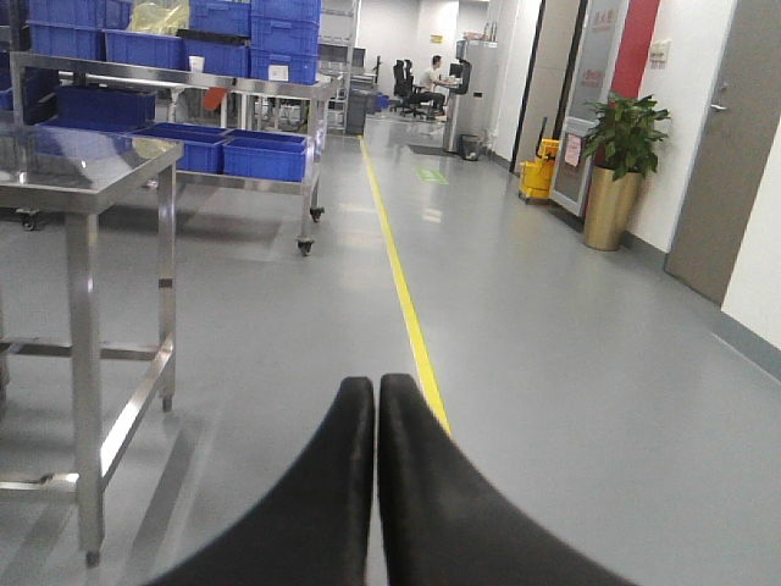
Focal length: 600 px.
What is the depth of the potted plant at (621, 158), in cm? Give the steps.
Physical size ≈ 95.2 cm
Opposite edges: (605, 249), (633, 98)
Size in the image = sqrt((633 - 605)^2 + (249 - 98)^2) = 154 px
Distance = focal length * physical size / size in the image = 600 * 95.2 / 154 = 370.9 cm
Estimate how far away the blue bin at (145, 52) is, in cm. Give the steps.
Physical size ≈ 13.9 cm
Opposite edges: (144, 64), (148, 34)
Size in the image = sqrt((148 - 144)^2 + (64 - 34)^2) = 30 px
Distance = focal length * physical size / size in the image = 600 * 13.9 / 30 = 278.0 cm
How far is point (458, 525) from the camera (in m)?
0.07
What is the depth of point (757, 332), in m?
2.56
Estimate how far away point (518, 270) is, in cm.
337.0
